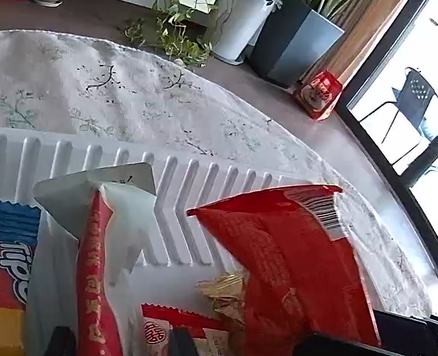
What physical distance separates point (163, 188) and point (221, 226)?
0.061 m

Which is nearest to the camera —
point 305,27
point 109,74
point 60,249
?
point 60,249

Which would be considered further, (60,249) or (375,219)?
(375,219)

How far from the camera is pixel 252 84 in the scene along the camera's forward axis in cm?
210.1

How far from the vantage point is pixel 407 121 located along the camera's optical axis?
2.475 metres

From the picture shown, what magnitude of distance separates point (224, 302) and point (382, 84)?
2.920m

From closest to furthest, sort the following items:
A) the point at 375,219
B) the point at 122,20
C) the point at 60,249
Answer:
the point at 60,249, the point at 375,219, the point at 122,20

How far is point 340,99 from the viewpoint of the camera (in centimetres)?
274.1

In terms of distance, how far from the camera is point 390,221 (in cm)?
193.9

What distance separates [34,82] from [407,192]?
2533 mm

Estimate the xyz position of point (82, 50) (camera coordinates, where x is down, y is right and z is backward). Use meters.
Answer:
(-0.120, -0.115, -0.299)

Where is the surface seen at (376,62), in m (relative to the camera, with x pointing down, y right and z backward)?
(-0.913, 1.244, -2.499)

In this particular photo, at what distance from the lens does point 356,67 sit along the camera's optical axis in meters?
2.429

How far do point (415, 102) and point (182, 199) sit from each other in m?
2.740

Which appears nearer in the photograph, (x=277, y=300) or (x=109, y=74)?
(x=277, y=300)

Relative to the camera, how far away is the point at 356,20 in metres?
2.255

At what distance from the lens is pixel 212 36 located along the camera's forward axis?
2.063 meters

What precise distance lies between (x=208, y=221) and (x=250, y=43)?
93.11 inches

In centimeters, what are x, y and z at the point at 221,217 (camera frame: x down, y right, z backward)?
(1.7, 0.1, -15.8)

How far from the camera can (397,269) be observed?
14.29 inches

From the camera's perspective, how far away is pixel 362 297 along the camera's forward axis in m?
0.136

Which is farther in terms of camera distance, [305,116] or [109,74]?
[305,116]

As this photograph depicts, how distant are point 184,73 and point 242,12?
1.779 m
